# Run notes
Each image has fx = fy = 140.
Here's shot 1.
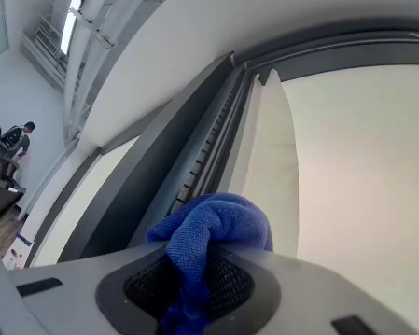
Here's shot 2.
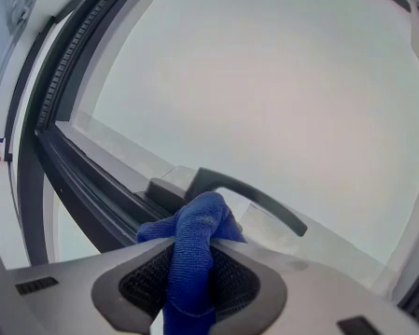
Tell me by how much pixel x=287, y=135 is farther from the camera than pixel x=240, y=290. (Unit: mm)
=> Around 93mm.
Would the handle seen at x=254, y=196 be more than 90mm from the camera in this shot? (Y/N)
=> Y.
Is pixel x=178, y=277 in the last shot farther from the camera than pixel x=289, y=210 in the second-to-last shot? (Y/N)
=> N.
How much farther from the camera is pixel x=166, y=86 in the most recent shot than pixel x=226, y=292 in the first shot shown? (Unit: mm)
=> 124mm.
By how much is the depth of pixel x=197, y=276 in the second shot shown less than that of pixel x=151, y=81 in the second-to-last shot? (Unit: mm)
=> 445mm.
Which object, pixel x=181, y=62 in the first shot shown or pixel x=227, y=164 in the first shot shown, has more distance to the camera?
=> Pixel x=181, y=62 in the first shot shown.
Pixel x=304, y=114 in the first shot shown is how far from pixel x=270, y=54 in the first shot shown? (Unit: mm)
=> Around 152mm.
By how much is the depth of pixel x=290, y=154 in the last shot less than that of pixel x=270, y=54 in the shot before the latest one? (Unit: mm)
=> 85mm.
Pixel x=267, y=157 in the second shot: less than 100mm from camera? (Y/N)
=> N.
